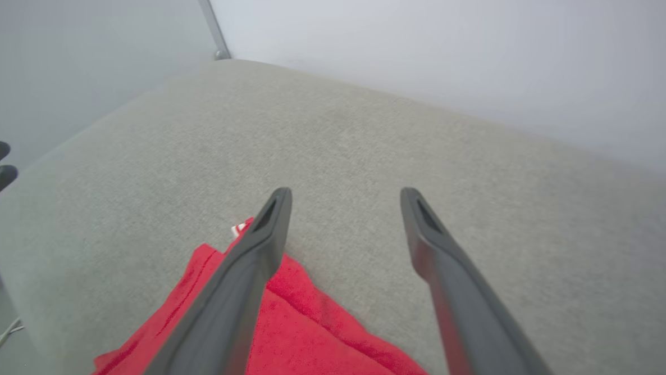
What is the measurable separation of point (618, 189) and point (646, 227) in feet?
0.164

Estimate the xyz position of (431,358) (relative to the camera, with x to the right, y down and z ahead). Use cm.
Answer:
(6.9, 11.9, 19.1)

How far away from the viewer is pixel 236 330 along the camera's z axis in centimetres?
6.4

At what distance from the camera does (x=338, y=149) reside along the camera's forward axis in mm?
343

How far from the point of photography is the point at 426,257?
83 millimetres

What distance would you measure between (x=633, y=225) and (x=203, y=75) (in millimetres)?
676

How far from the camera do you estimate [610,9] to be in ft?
1.089

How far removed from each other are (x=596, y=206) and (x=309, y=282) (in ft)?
0.939

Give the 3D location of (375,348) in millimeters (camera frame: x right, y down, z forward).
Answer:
(30, 114, 194)

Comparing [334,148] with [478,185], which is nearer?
[478,185]

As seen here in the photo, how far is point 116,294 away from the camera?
26.2 cm

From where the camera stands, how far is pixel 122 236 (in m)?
0.300

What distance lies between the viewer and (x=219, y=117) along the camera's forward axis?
421 millimetres

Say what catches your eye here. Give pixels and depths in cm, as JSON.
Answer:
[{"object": "garment", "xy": [299, 328], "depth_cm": 19.3}]

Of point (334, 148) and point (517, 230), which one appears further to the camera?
point (334, 148)

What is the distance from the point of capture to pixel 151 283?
0.261 metres

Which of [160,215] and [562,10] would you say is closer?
[160,215]

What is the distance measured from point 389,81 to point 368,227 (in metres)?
0.464
